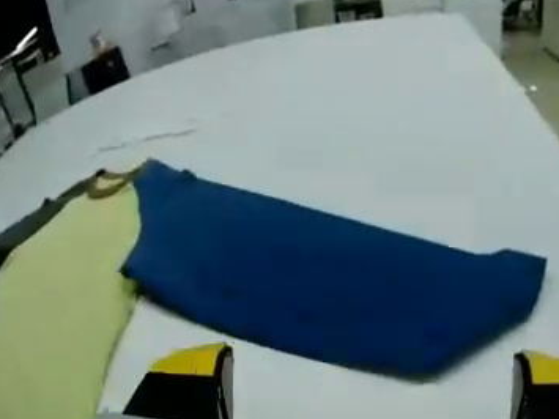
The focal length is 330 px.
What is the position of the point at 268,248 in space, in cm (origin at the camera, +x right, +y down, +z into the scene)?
(-0.8, 2.8, 24.2)

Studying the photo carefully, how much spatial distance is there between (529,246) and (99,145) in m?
0.64

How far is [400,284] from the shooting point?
184mm

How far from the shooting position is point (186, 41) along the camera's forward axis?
106.8 centimetres

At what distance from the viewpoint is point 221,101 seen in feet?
1.62

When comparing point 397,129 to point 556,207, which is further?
point 397,129

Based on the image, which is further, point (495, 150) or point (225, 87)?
point (225, 87)

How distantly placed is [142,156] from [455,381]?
445mm

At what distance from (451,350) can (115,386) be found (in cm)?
22.2

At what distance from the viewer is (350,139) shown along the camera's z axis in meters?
0.31

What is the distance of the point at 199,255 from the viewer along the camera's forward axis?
259 mm

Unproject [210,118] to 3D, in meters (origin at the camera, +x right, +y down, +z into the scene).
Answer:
(-0.101, -0.124, 0.453)

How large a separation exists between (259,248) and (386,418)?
0.481ft

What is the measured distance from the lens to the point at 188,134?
0.44m

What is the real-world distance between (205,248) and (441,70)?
36.1 cm

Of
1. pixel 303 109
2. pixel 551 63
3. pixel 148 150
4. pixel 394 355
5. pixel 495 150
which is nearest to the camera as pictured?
pixel 394 355

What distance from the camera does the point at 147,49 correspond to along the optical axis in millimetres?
2727

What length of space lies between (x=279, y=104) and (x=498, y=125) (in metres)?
0.27

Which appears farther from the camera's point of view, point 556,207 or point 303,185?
point 303,185

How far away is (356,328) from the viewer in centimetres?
17.6

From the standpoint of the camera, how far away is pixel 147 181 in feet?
1.21

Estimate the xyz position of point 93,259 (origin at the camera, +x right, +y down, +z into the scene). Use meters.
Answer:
(-0.196, 0.050, 0.306)

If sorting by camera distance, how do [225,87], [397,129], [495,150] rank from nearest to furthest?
[495,150] < [397,129] < [225,87]
